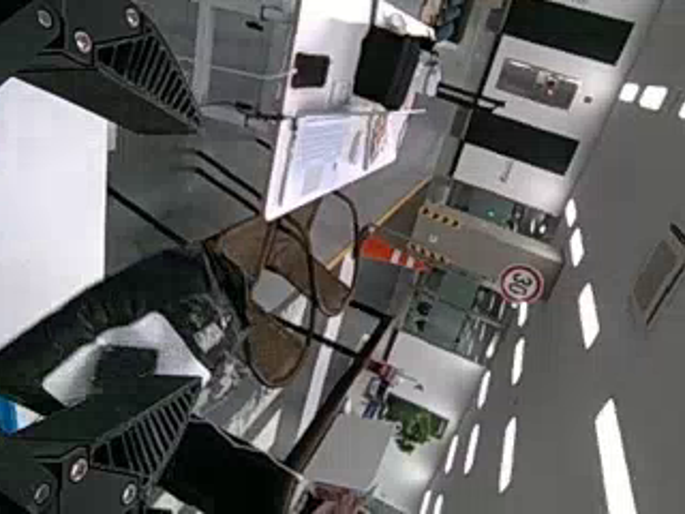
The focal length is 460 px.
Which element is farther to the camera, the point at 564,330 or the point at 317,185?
the point at 564,330

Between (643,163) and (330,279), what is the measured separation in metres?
4.94

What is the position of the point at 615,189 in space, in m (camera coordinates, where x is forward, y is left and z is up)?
(6.138, -3.764, 0.931)

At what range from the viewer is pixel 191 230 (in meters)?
2.21

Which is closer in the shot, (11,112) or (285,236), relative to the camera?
(11,112)

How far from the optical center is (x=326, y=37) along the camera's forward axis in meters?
1.12

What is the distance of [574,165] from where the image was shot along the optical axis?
898.9cm

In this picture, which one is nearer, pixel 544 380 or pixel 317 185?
pixel 317 185

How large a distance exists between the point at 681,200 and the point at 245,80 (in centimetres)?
387.2

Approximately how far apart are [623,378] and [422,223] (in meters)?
4.85

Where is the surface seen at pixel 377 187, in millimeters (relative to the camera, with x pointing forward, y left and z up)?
(5527, -431, 833)

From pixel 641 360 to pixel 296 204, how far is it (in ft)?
11.23

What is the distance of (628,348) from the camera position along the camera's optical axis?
12.576 ft

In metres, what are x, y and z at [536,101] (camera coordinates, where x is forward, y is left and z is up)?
(8.969, -3.864, 3.097)

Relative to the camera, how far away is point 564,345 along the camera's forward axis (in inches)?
221.60

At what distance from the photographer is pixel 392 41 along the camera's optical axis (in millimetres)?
1308

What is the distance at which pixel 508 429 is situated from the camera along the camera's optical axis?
21.210 ft

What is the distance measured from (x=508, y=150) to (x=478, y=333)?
12.836 feet

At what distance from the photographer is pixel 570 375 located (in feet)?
16.35

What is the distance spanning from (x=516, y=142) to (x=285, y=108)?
9247 millimetres

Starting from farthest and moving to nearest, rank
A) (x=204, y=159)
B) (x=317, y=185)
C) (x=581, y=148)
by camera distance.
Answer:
(x=581, y=148) > (x=204, y=159) > (x=317, y=185)

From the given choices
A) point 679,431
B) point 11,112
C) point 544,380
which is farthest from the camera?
point 544,380

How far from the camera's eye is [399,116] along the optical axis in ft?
6.36
